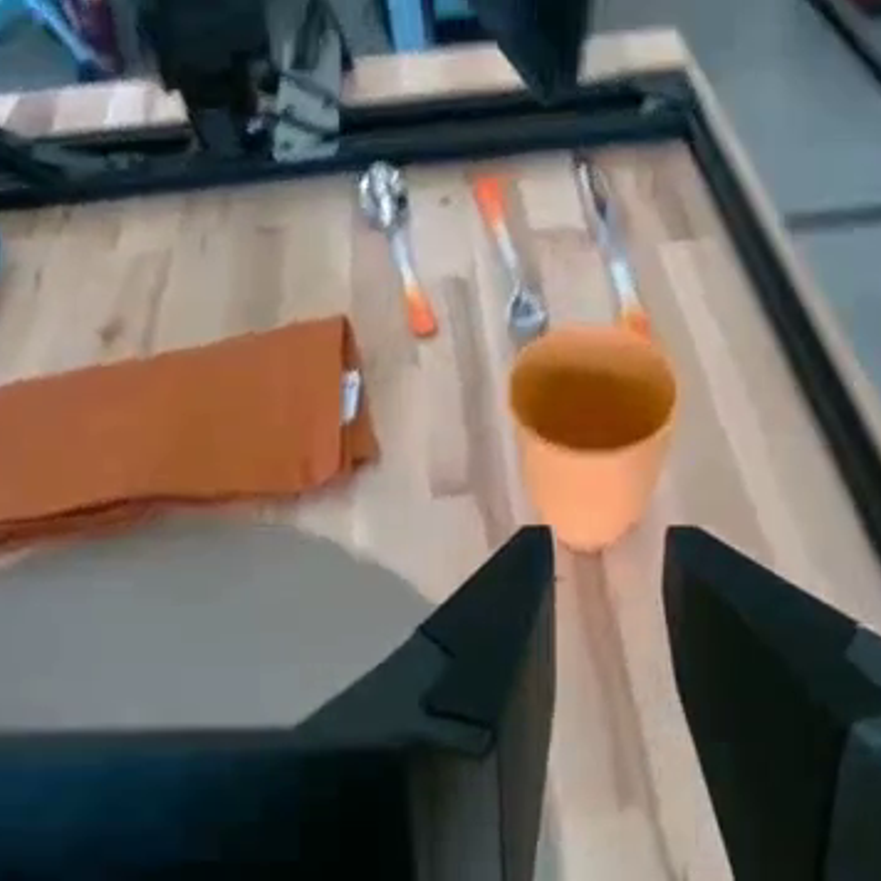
how much further does the gripper need to advance to be level with the orange cup at 590,377
In centimetres, please. -> about 29.3 centimetres
